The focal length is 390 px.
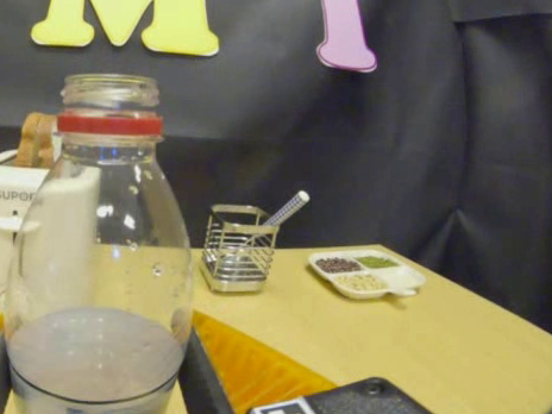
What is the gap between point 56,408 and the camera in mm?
89

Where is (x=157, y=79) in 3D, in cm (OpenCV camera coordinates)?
(-19.3, -25.3, 61.6)

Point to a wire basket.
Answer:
(240, 246)

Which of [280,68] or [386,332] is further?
[280,68]

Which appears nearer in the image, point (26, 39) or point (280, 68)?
point (26, 39)

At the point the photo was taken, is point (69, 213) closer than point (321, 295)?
Yes

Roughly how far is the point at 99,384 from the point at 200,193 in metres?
0.609

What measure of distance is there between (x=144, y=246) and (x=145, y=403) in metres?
0.059

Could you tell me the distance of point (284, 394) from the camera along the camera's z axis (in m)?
0.098

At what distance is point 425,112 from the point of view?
905 millimetres

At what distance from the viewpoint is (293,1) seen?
70.6cm

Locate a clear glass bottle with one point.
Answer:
(98, 246)

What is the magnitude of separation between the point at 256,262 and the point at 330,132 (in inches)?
16.83

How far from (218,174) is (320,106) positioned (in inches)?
10.40

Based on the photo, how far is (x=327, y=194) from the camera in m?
0.812

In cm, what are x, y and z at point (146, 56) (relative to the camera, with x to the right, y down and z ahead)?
(-20.7, -30.0, 60.2)

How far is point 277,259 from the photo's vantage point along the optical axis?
1.876 feet

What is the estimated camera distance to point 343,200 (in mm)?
833

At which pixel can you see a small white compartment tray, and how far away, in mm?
(367, 274), 550 mm

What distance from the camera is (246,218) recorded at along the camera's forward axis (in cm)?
51.9
